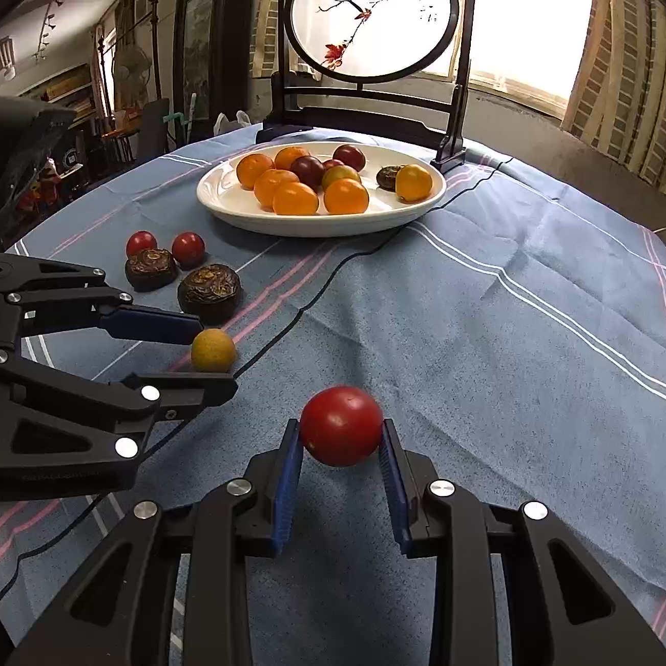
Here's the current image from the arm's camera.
**Which direction, left or right, in the image should the red tomato @ (340, 432) be carried to place it onto the yellow-green round fruit @ (213, 350)?**
Left.

**If this scene were split into depth-ordered layers for compositing, would the layer for the red tomato @ (340, 432) sit below the layer for the yellow-green round fruit @ (213, 350)?**
No.

**Shifting my gaze from the red tomato @ (340, 432) to the yellow-green round fruit @ (213, 350) in this shot, do my eyes move right or left?**
Left.

